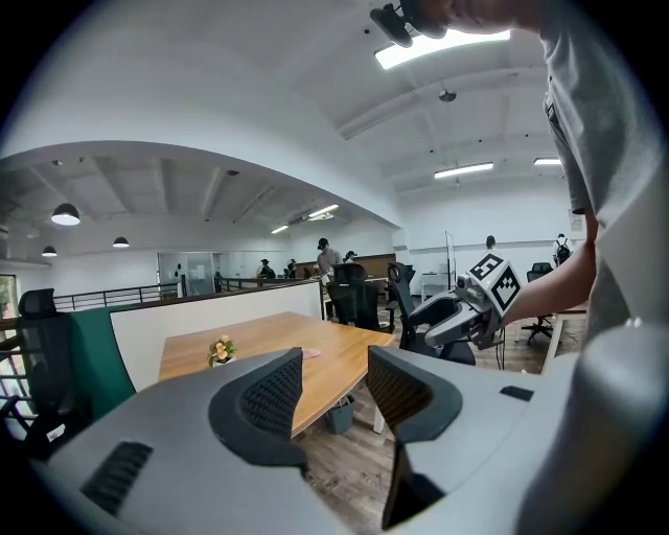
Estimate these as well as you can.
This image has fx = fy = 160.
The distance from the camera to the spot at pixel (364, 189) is 274.0 cm.
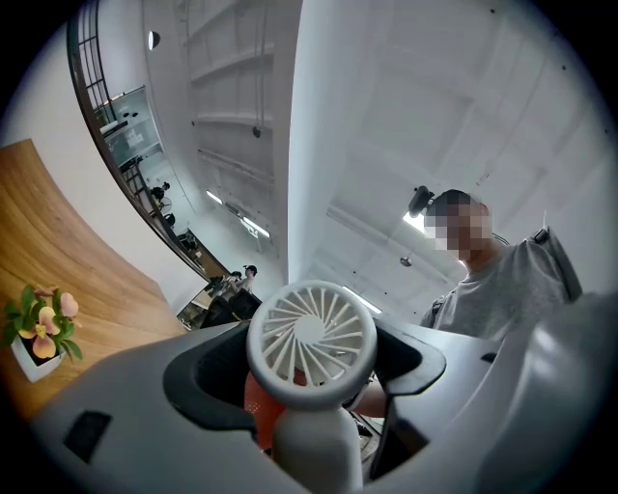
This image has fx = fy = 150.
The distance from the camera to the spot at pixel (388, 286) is 348.1 cm.
